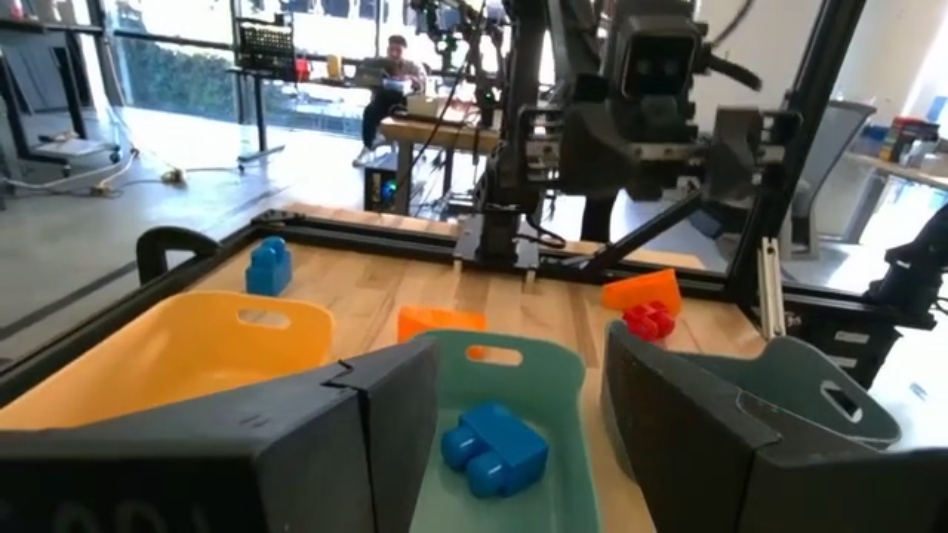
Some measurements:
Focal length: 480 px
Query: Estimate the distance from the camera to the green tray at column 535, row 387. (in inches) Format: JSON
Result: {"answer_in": 16.2}
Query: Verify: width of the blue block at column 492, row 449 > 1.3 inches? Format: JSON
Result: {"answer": true}
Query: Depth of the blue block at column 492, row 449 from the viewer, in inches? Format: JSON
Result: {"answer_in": 13.9}
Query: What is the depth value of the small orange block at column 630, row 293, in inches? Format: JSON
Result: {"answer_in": 25.2}
